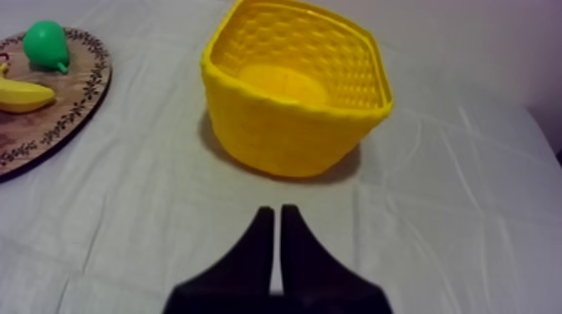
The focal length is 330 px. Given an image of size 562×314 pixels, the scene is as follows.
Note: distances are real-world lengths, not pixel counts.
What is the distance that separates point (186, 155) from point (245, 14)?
0.187 metres

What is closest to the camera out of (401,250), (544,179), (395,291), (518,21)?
(395,291)

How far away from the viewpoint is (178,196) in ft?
0.937

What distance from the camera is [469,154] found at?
1.488ft

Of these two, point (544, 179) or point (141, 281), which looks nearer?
point (141, 281)

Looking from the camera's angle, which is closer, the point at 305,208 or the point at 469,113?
the point at 305,208

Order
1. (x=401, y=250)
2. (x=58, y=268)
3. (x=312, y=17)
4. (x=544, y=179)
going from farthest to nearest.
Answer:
1. (x=544, y=179)
2. (x=312, y=17)
3. (x=401, y=250)
4. (x=58, y=268)

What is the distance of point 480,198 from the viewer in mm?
394

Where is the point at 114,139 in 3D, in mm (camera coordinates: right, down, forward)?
(-184, -19, 305)

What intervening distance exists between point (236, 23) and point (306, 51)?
0.383 feet

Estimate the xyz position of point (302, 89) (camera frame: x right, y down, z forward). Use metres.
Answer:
(0.016, -0.092, 0.431)

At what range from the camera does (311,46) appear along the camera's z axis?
42.5cm

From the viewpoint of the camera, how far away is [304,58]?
0.438 metres

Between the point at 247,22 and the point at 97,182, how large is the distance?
10.15 inches

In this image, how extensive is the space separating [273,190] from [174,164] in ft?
0.333

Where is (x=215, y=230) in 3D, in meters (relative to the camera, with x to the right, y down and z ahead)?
(-0.066, 0.064, 0.274)

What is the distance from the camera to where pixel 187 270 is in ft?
0.799

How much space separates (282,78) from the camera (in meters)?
0.433

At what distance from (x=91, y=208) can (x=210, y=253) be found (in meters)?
0.117

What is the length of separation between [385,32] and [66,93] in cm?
56.6

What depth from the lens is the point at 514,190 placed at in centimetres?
42.9

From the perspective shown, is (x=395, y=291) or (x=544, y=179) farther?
(x=544, y=179)

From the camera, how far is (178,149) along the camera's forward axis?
320 mm
